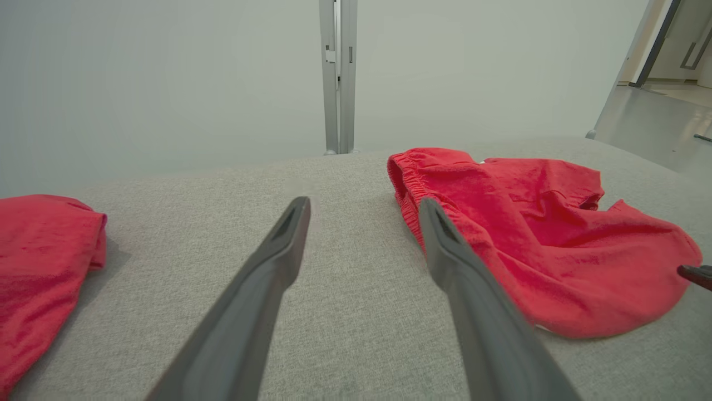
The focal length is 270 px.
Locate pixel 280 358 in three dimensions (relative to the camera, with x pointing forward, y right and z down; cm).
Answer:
(17.4, -4.9, 10.8)

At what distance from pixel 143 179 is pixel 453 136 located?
770 millimetres

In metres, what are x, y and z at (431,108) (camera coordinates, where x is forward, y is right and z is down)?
(0.769, 0.217, -0.234)

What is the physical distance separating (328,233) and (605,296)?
224mm

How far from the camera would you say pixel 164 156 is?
0.65 metres

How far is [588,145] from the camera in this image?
53.2 cm

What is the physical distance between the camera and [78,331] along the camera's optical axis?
181mm

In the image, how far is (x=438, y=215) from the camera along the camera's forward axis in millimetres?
96

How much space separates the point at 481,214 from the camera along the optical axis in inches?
9.73

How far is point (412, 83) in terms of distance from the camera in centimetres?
71.6

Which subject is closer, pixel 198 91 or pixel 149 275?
pixel 149 275

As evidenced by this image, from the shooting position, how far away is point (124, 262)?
234mm

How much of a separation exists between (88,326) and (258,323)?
218 millimetres

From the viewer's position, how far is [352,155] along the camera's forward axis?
1.486ft

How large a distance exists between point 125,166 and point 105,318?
60.2 cm

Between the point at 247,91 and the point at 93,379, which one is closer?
the point at 93,379

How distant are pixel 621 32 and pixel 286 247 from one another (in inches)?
48.33

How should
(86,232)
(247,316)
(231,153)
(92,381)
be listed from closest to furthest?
(247,316), (92,381), (86,232), (231,153)

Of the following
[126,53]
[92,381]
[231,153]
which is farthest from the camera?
[231,153]

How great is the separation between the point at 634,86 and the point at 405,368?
4.77 meters

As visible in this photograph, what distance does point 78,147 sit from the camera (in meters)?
0.59

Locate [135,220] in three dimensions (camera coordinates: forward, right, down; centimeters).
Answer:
(28.4, -23.5, 3.1)
